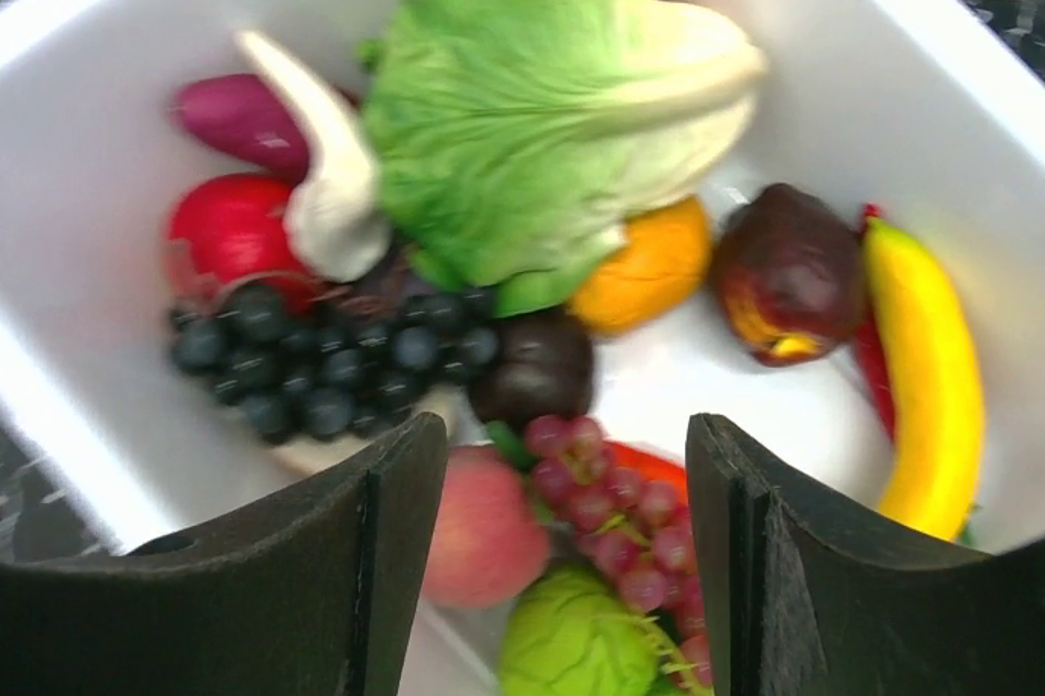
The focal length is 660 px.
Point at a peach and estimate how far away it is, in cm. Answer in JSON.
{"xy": [489, 544], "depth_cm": 26.3}
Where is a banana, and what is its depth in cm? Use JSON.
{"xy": [933, 365], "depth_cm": 29.4}
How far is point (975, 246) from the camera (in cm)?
27.4
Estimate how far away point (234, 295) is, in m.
0.242
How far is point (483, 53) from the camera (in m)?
0.249
